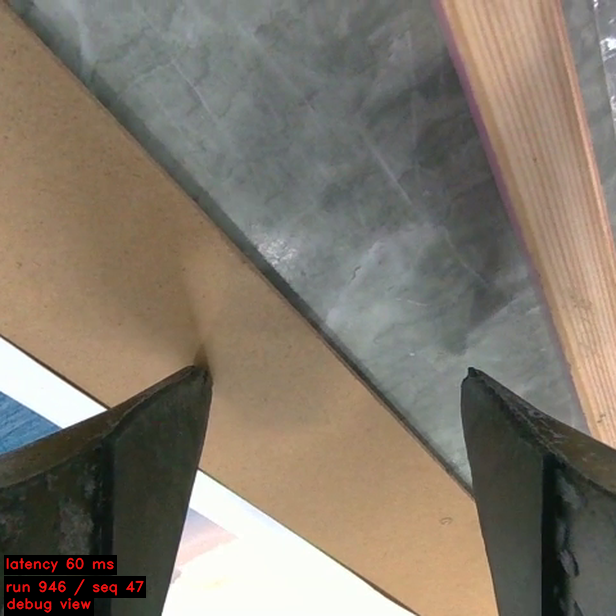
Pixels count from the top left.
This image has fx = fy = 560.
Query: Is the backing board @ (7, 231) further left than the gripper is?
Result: Yes.
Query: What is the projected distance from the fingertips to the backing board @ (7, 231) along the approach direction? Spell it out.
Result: One centimetre.
